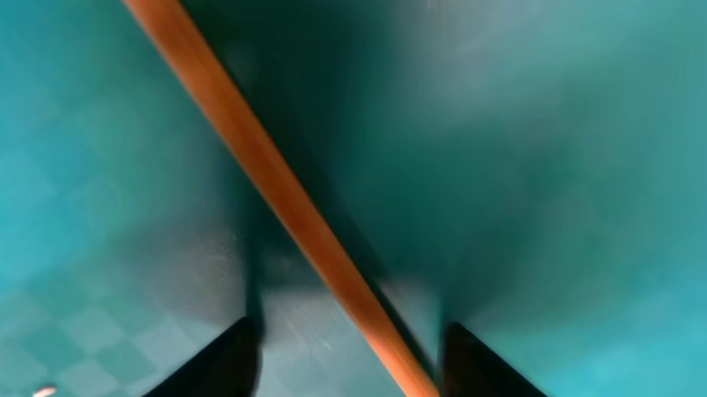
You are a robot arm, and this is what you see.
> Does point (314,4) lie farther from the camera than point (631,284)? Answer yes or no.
No.
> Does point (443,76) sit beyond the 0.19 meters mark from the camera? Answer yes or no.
No.
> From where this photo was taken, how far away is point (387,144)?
0.080 meters.
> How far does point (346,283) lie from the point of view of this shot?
0.090 meters.
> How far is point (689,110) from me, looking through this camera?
0.084 meters.
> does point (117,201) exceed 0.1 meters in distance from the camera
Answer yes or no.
No.
